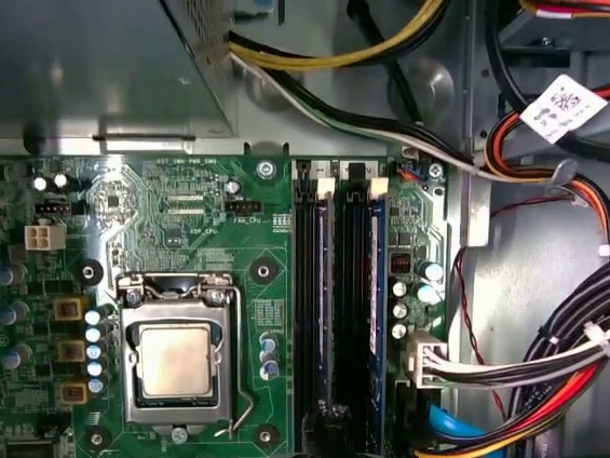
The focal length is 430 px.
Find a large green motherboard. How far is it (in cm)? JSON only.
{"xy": [93, 400], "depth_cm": 18.9}
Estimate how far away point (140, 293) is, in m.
0.182
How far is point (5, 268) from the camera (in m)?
0.181
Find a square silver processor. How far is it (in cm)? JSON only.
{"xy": [176, 350], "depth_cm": 18.3}
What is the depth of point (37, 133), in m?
0.177
